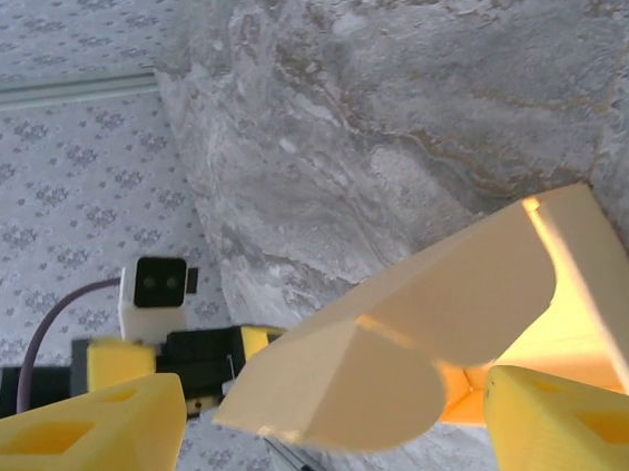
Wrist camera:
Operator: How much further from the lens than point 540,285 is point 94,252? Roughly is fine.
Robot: 631 mm
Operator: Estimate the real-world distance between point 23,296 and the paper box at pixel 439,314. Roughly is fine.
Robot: 805 mm
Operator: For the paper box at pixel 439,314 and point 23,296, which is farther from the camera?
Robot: Point 23,296
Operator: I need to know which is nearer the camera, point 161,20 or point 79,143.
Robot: Point 161,20
